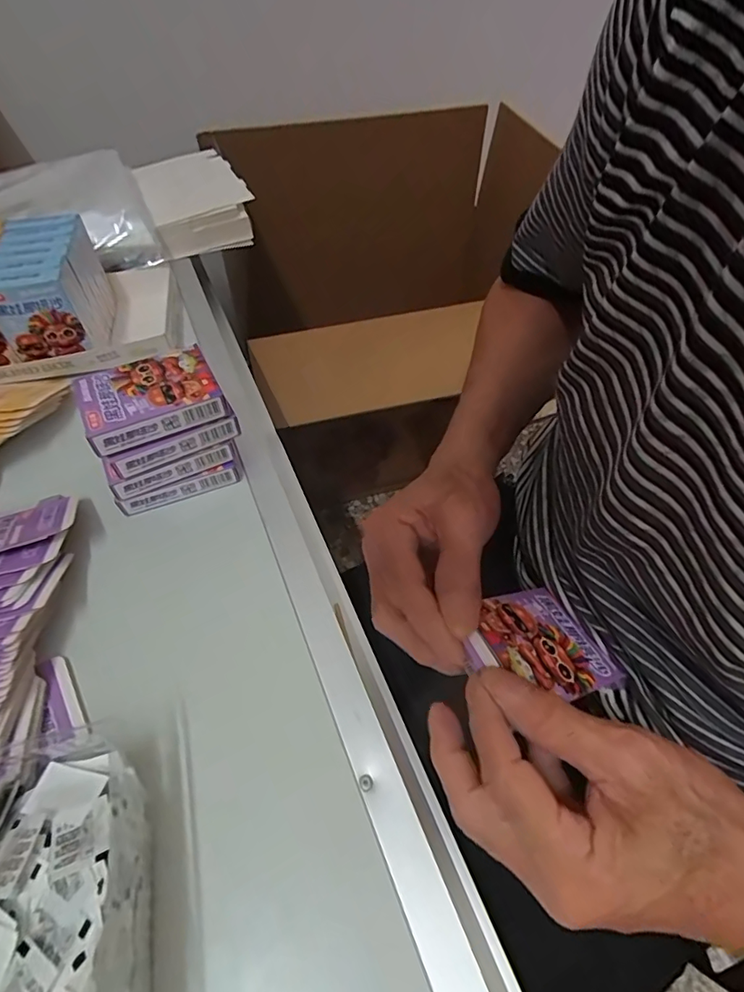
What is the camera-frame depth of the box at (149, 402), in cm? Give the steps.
Edge pixels: (82, 423), (217, 381)
Real span parallel to the image plane: about 9.9 cm
Span in pixels = sqrt((217 - 82)^2 + (423 - 381)^2) = 141 px
Focal length: about 500 px
Distance from the camera = focal length * real span / span in pixels = 500 * 9.9 / 141 = 35.1 cm
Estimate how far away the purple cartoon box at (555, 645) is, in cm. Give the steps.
Edge pixels: (469, 636), (623, 686)
Real span parallel to the image plane: about 8.8 cm
Span in pixels = sqrt((623 - 469)^2 + (686 - 636)^2) = 162 px
Distance from the camera = focal length * real span / span in pixels = 500 * 8.8 / 162 = 27.2 cm
